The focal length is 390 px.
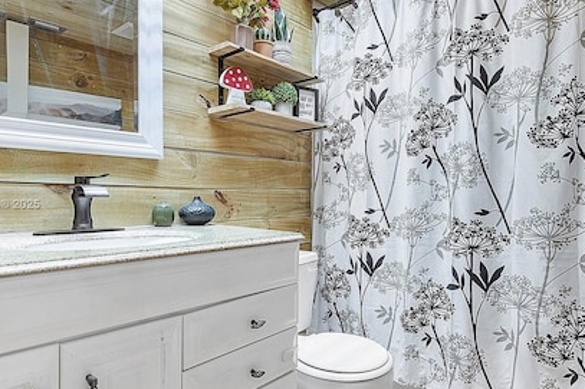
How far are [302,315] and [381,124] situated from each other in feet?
3.31

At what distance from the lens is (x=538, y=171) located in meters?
1.50

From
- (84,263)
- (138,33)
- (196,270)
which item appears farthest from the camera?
(138,33)

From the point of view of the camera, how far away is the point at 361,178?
6.67 ft

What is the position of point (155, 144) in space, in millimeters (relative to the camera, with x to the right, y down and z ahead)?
(-506, -186, 1510)

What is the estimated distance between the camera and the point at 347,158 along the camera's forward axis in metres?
2.09

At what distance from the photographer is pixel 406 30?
188 centimetres

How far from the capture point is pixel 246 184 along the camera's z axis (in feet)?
6.19

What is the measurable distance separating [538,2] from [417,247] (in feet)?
3.71

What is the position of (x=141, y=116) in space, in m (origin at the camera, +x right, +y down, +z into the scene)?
(-0.55, -0.28, 1.48)

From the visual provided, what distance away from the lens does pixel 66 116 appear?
133 centimetres

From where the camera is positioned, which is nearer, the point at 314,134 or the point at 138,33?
the point at 138,33

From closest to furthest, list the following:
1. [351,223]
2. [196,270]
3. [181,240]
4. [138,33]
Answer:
[196,270] < [181,240] < [138,33] < [351,223]

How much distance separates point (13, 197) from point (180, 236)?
0.49 metres

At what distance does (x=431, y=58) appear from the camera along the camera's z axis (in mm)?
1795

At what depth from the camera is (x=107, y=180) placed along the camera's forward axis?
4.72ft

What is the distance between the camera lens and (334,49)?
7.07 ft

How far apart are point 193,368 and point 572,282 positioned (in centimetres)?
139

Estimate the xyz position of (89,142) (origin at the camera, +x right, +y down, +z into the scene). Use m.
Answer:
(-0.67, -0.17, 1.36)

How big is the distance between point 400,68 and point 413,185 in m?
0.58

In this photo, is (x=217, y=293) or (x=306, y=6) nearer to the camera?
(x=217, y=293)

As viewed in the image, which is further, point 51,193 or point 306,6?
point 306,6

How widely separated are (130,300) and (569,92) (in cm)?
164
